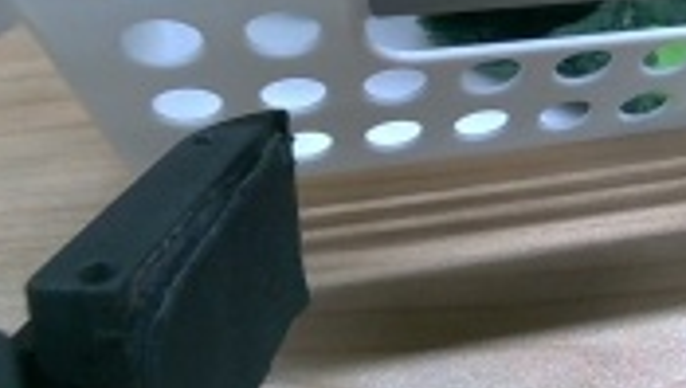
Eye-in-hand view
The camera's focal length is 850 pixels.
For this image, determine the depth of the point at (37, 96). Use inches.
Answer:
6
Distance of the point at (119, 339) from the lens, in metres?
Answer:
0.07
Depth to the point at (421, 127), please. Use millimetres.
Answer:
138
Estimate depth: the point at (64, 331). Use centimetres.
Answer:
7
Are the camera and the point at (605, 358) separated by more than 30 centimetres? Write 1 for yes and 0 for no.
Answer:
0
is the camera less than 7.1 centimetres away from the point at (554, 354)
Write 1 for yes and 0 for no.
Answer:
0
